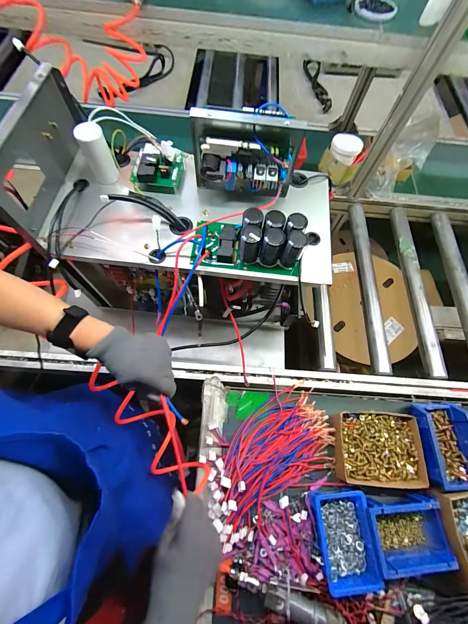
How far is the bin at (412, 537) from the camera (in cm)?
50.8
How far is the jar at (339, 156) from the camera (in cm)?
89.5
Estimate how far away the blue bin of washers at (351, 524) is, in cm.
50.0
